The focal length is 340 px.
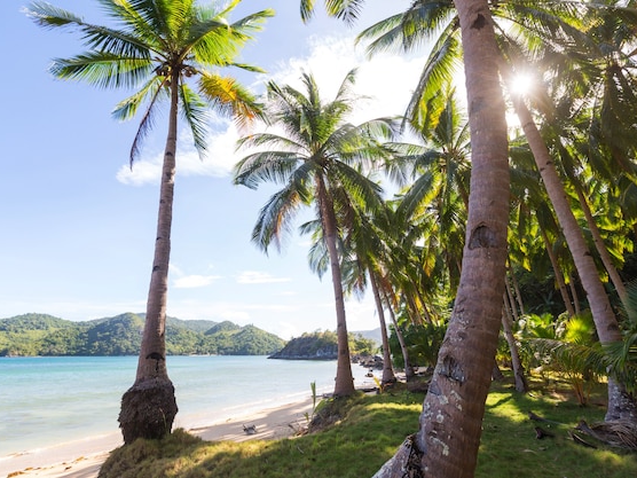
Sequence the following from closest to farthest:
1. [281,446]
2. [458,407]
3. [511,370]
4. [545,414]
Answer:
[458,407]
[281,446]
[545,414]
[511,370]

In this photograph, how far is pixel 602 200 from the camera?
22.2 m

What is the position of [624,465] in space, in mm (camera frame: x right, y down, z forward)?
(4291, 3170, 4703)

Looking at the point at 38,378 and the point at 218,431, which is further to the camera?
the point at 38,378

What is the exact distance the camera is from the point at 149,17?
8.60 m

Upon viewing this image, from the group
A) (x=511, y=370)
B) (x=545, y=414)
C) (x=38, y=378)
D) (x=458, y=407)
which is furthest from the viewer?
(x=38, y=378)

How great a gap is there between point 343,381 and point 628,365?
884cm

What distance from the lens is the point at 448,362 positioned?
7.26 ft

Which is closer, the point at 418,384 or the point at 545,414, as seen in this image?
the point at 545,414

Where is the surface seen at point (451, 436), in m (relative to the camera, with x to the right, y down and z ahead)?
(0.79, 1.16, 2.01)

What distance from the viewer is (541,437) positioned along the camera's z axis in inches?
247

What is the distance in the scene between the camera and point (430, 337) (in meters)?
17.7

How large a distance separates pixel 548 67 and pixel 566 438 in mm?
8029

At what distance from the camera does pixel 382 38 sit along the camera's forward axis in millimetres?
9763

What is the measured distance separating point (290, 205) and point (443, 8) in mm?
7909

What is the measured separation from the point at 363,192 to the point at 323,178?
180cm

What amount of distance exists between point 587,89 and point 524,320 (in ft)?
37.5

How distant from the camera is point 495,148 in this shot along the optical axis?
272 cm

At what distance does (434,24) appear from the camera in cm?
916

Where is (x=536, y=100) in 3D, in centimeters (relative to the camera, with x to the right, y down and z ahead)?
(570, -362, 883)

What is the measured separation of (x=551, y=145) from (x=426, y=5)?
23.0ft

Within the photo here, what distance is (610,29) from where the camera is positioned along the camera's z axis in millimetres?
9169

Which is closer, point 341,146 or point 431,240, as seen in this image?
point 341,146
